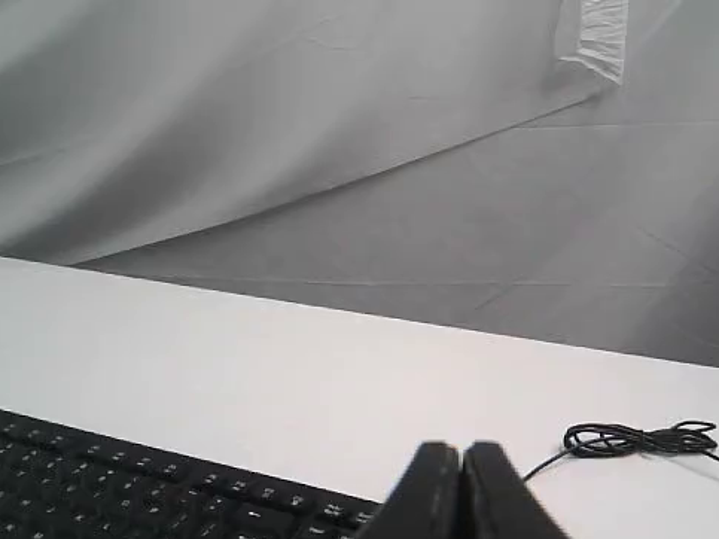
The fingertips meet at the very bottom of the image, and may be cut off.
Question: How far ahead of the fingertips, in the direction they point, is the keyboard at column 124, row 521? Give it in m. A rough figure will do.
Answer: 0.24 metres

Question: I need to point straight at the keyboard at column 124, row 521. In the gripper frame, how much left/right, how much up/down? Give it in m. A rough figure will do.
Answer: Left by 0.18 metres / down by 0.17 metres

